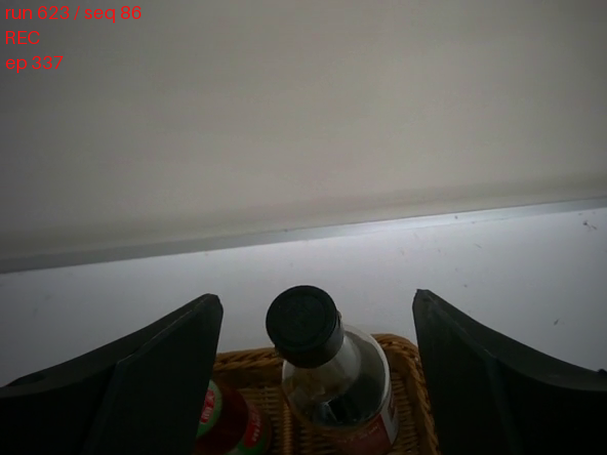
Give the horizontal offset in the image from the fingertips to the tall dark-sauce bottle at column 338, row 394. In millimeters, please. 10 mm to the right
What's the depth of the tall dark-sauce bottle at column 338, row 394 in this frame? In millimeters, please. 222 mm
